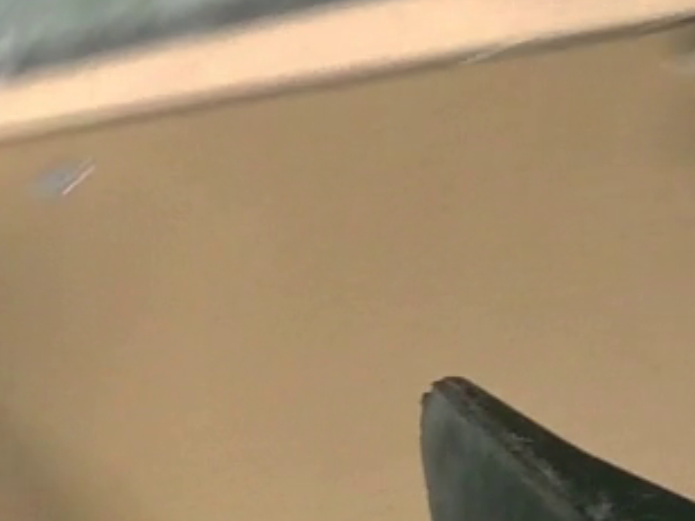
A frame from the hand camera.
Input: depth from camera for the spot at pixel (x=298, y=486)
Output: Approx. 28.9 cm.
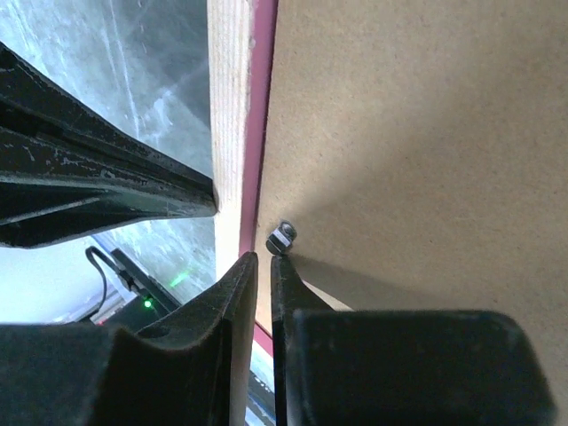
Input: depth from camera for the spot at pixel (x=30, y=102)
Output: Approx. 10.7 cm.
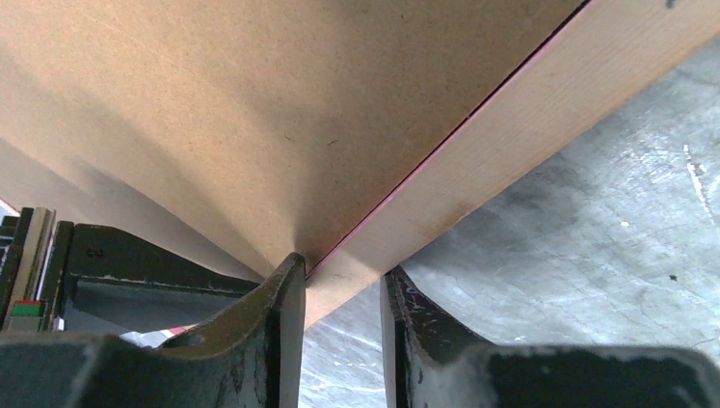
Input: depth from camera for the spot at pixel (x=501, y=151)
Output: Approx. 9.0 cm.
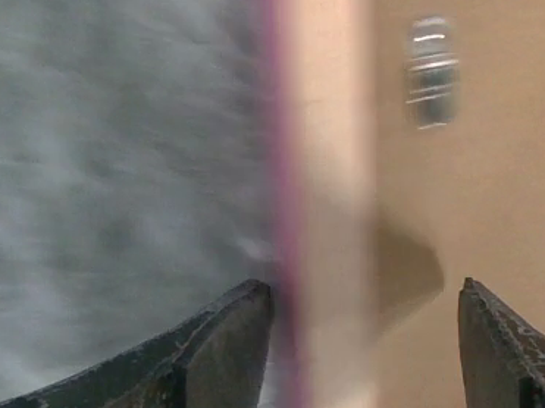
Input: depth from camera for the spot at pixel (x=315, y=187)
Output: Approx. 14.4 cm.
